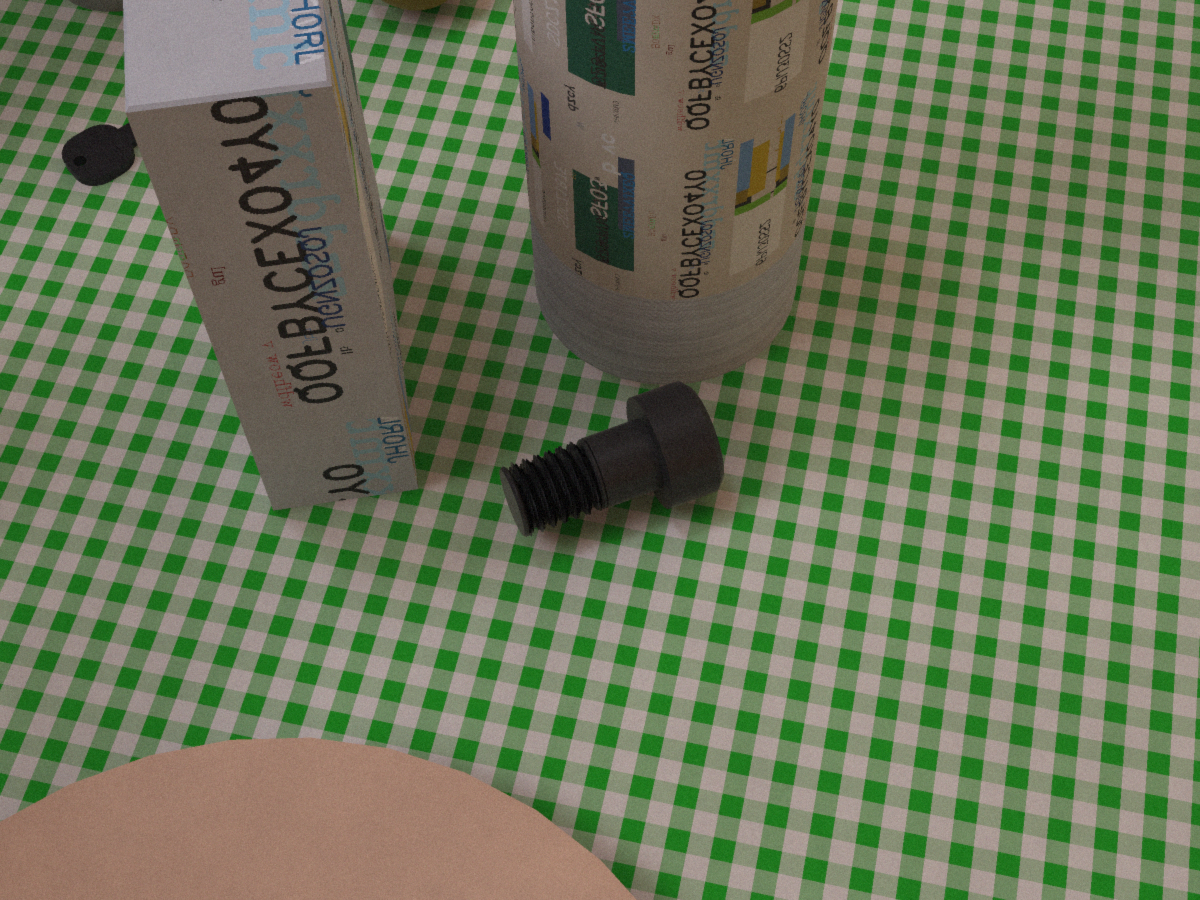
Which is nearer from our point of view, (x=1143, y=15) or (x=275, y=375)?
(x=275, y=375)

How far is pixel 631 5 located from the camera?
349mm

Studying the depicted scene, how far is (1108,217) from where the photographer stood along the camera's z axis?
49.8 cm

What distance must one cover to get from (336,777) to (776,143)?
0.598 ft

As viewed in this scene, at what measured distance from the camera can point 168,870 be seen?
0.389 meters

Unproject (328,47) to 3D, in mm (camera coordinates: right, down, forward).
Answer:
(-53, -79, 328)

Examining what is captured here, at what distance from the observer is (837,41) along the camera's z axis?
536 millimetres

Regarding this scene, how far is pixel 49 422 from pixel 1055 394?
0.279 metres

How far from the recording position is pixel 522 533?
43.3 centimetres

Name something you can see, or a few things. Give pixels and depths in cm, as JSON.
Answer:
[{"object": "box", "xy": [278, 232], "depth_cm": 35.3}]

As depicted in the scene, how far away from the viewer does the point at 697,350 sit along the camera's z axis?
0.456 meters

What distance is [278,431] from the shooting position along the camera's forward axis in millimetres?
417

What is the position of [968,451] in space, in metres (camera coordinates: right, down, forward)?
(0.100, 0.000, 0.457)

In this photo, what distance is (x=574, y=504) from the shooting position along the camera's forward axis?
429 mm

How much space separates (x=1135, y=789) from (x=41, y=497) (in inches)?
11.52

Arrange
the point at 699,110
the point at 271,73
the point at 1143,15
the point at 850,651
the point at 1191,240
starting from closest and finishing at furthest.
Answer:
the point at 271,73 → the point at 699,110 → the point at 850,651 → the point at 1191,240 → the point at 1143,15

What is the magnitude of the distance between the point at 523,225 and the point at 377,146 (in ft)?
0.182

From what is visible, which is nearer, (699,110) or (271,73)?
(271,73)
